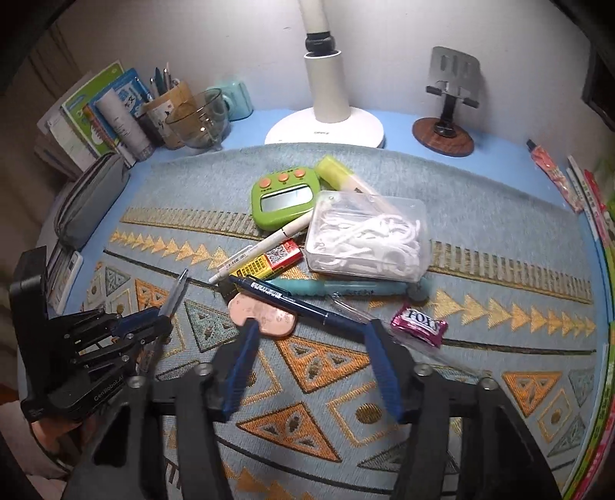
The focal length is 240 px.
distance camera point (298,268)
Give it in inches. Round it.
Roughly 8 in.
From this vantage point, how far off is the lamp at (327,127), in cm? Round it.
Roughly 28 cm from the viewpoint.
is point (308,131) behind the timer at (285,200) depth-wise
yes
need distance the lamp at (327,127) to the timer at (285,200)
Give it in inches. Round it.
Somewhere around 6 in.
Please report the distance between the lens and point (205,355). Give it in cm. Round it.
18 cm, roughly.
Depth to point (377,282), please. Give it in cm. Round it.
It's roughly 18 cm from the lens.
